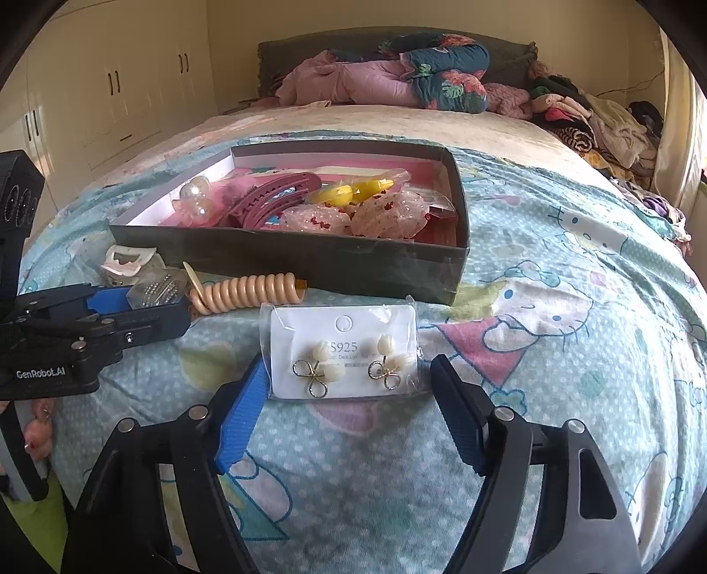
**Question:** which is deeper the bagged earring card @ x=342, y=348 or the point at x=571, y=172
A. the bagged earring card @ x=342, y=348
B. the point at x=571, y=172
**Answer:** B.

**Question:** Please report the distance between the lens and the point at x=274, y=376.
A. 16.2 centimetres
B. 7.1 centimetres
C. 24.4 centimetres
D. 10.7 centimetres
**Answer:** D.

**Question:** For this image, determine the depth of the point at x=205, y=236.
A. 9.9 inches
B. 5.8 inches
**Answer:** B.

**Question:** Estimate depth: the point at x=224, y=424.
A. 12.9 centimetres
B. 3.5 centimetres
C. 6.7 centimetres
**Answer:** C.

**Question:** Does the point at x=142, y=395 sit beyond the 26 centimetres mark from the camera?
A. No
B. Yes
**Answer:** A.

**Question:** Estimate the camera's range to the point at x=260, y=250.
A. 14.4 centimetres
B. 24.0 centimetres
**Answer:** A.

